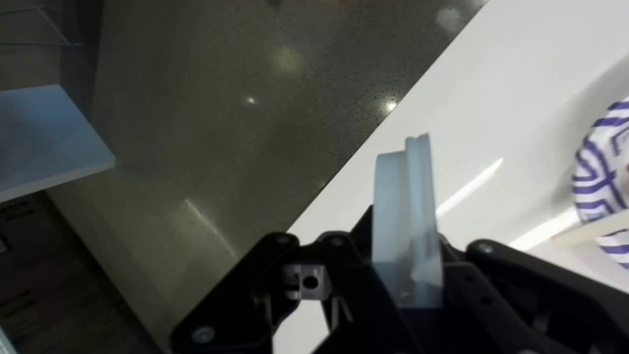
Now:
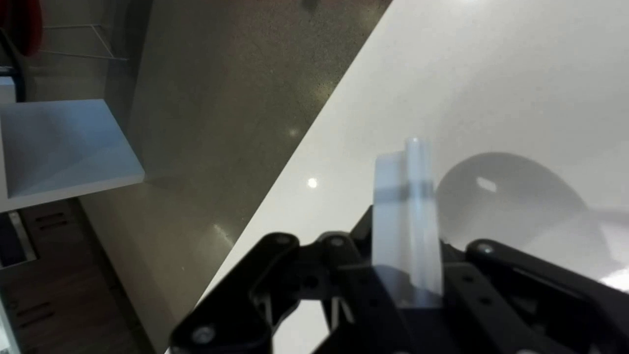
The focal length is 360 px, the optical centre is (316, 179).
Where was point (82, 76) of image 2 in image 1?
[31, 60]
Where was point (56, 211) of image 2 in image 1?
[20, 200]
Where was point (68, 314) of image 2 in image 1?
[50, 300]
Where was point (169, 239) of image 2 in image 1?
[148, 220]
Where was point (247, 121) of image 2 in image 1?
[220, 108]
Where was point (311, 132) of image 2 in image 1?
[324, 196]
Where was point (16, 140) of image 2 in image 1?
out of view
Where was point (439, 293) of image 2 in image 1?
on the gripper
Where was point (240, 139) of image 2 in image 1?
[214, 125]
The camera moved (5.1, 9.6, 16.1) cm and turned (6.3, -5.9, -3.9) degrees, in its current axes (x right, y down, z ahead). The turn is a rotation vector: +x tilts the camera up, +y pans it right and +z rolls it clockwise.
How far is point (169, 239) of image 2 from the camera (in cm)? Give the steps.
In image 1: (148, 220)
Lens distortion: small
Corrected for the turn = (148, 220) rotated by (-6.3, 5.9, 3.9) degrees = (185, 248)
Parallax in x = 185 − 169 = 16 px
Pixels from centre = 185 − 316 = -131 px
Depth = (focal length × move right − pixels from centre × move ahead) ÷ parallax = (360 × 5.1 − (-131) × 16.1) ÷ 16 = (1836 − (-2109.1)) ÷ 16 = 3945.1 ÷ 16 = 246.6 cm
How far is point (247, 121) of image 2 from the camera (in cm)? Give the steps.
In image 1: (220, 108)
Lens distortion: small
Corrected for the turn = (220, 108) rotated by (-6.3, 5.9, 3.9) degrees = (263, 145)
Parallax in y = 145 − 121 = 24 px
Pixels from centre = 145 − 179 = -34 px
Depth = (focal length × move down − pixels from centre × move ahead) ÷ parallax = (360 × 9.6 − (-34) × 16.1) ÷ 24 = (3456 − (-547.4)) ÷ 24 = 4003.4 ÷ 24 = 166.8 cm
